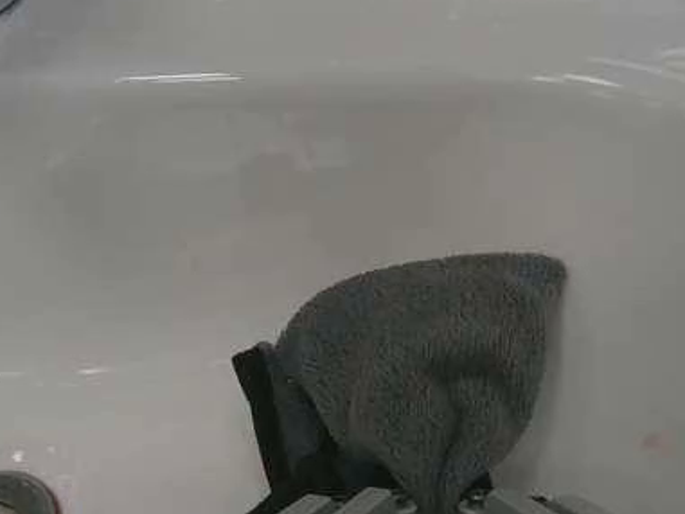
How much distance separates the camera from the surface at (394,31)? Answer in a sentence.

Seen from the camera, the surface at (394,31) lies at a depth of 21.0 cm.

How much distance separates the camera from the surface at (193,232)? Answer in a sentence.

Seen from the camera, the surface at (193,232) lies at a depth of 25.9 cm.

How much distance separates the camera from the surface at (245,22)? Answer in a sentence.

Seen from the camera, the surface at (245,22) lies at a depth of 22.5 cm.

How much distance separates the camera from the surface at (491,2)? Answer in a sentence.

Seen from the camera, the surface at (491,2) lies at a depth of 21.4 cm.

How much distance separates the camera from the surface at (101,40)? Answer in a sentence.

Seen from the camera, the surface at (101,40) lies at a depth of 23.0 cm.

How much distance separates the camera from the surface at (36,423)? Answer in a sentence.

Seen from the camera, the surface at (36,423) lies at a depth of 28.0 cm.

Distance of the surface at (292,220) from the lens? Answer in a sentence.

The depth of the surface at (292,220) is 25.2 cm.

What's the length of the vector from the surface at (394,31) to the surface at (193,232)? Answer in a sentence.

Taking depth into account, the surface at (394,31) and the surface at (193,232) are 10.3 cm apart.

